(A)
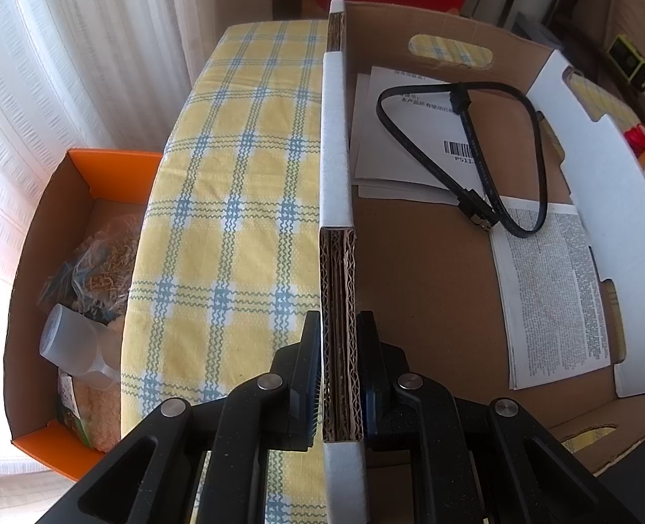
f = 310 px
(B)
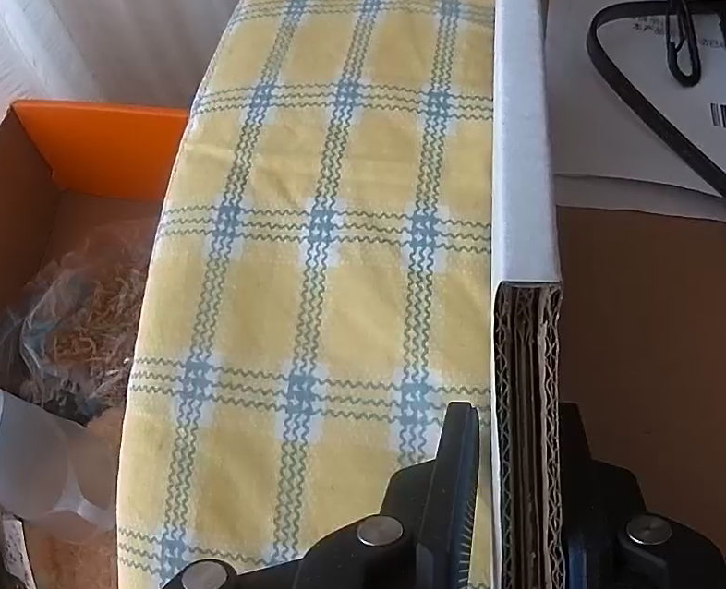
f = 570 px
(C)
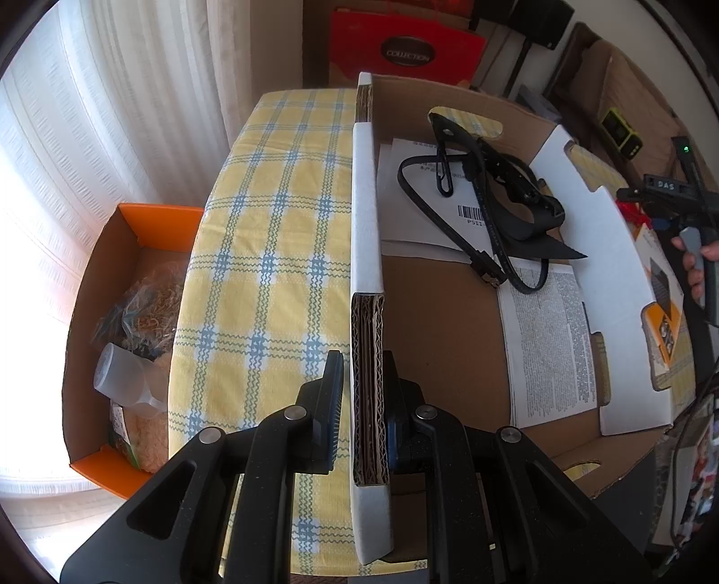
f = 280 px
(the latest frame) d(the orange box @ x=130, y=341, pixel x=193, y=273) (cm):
17.3
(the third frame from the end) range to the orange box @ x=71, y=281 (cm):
23.2
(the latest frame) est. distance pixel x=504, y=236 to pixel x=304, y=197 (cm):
13.4
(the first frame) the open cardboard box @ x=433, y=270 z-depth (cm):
14.1
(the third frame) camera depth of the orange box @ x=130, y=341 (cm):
22.0
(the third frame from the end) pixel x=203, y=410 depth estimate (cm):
7.4
